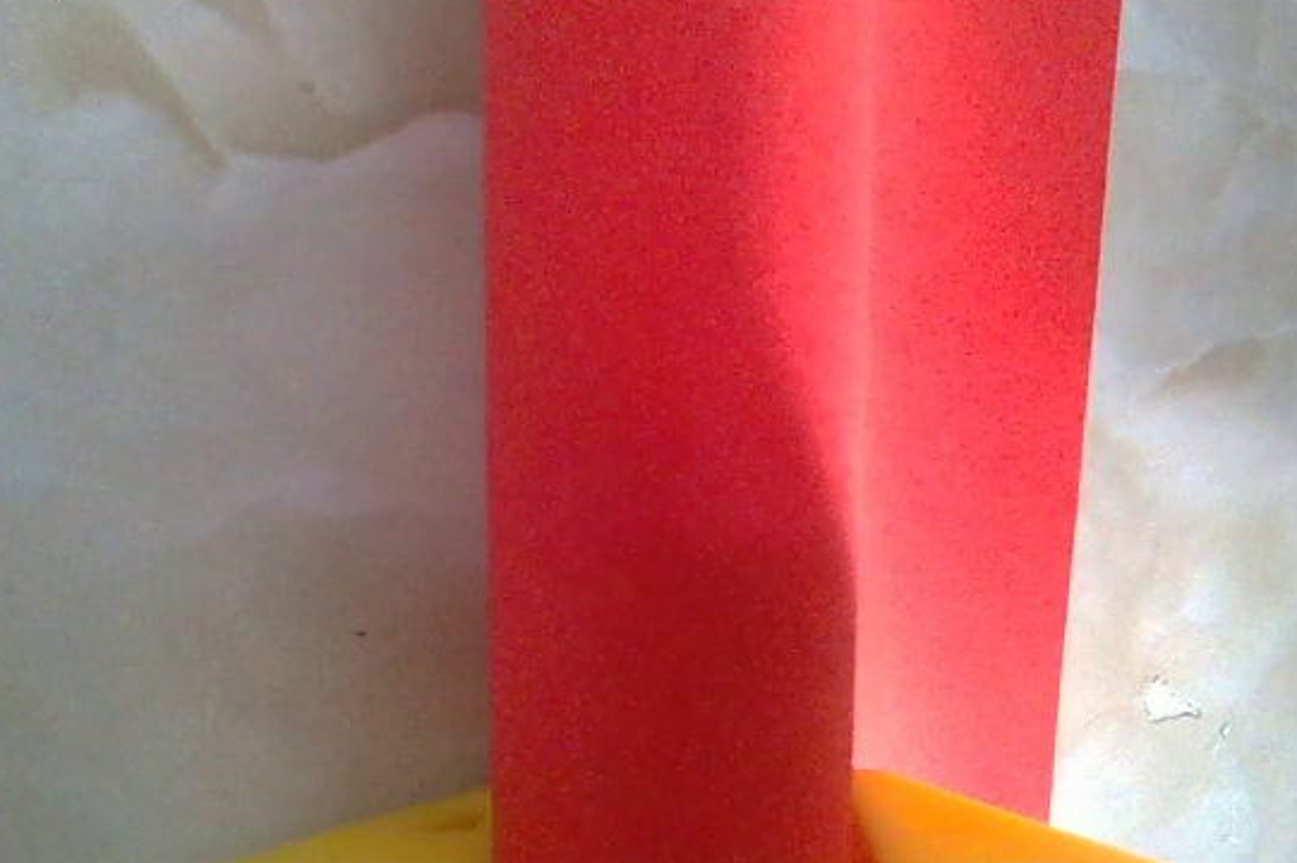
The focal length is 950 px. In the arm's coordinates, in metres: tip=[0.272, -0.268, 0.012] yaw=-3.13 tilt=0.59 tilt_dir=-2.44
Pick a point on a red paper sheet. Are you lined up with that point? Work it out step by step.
Red paper sheet: at (799, 145)
Going straight down, the gripper lands at: (687, 814)
Offset right in the picture ~ -0.007 m (measured parallel to the ground, though from here the point appears right of the landing spot)
Offset up in the picture ~ 0.057 m
Picture right, in the arm's axes = (cos(yaw), sin(yaw)) = (cos(-3.13), sin(-3.13)) = (-1.000, -0.012)
Picture up, in the arm's axes = (-sin(yaw), cos(yaw)) = (0.012, -1.000)
Move = offset right * picture right + offset up * picture up = -0.007 * (-1.000, -0.012) + 0.057 * (0.012, -1.000) = (0.008, -0.057) m
Target = tip + move = (0.272, -0.268) + (0.008, -0.057) = (0.280, -0.325) m
Distance to move = sqrt(0.008**2 + (-0.057)**2) = 0.058 m
Lined up (within 0.02 m)? 0.058 >= 0.02, so no
